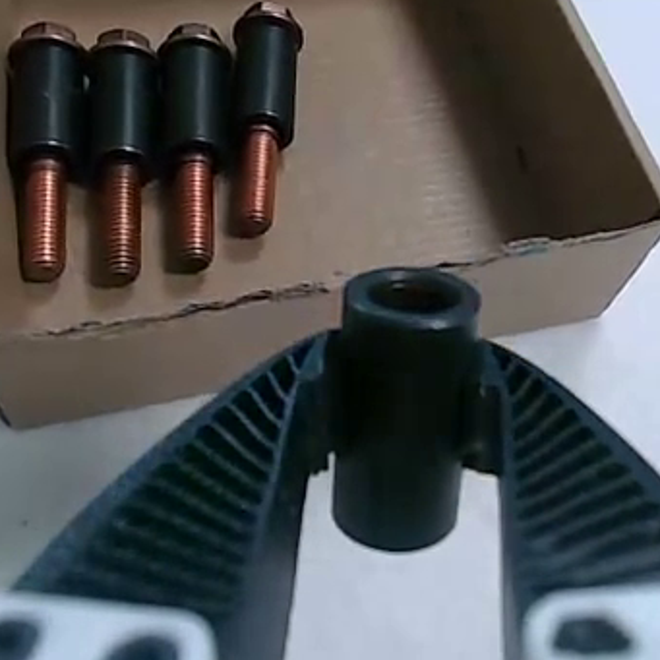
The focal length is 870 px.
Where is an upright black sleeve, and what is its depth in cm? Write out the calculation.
Location: (405, 424)
Edge pixels: (409, 270), (409, 550)
Span in the image = 550 - 270 = 280 px
Physical span ≈ 4.2 cm
Distance = focal length × physical span / span in the image = 870 × 4.2 / 280 = 13.1 cm
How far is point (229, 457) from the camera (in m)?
0.103
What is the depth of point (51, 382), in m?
0.178
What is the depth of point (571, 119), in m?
0.233
